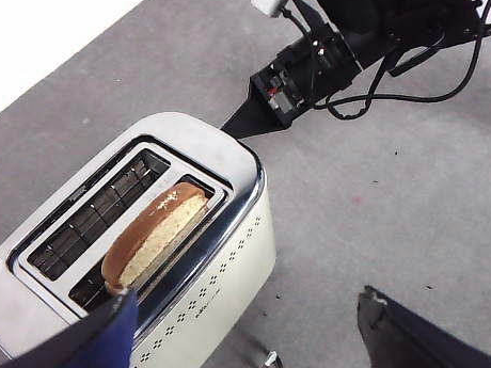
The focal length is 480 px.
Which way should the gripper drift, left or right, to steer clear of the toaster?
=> Right.
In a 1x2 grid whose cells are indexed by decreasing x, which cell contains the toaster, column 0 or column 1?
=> Column 1.
